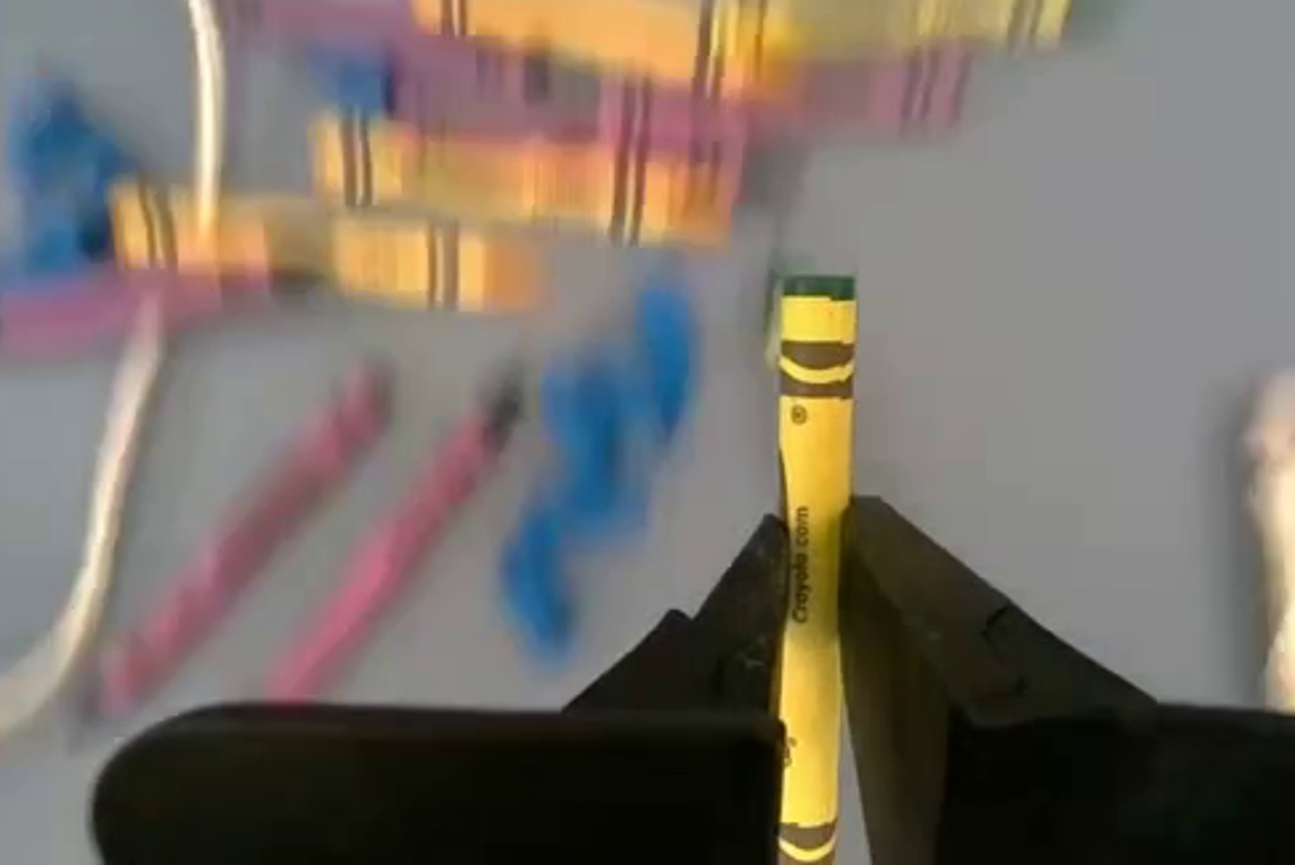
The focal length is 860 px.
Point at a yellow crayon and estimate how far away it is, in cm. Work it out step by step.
Pixel: (413, 262)
Endpoints: (112, 217), (541, 278)
Size in pixels = √((541 − 112)² + (278 − 217)²) = 433 px
Real size ≈ 9.2 cm
Depth = focal length × real size / size in pixels = 860 × 9.2 / 433 = 18.3 cm
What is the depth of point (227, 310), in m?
0.188
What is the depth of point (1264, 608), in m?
0.163
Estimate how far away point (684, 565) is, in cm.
17.1
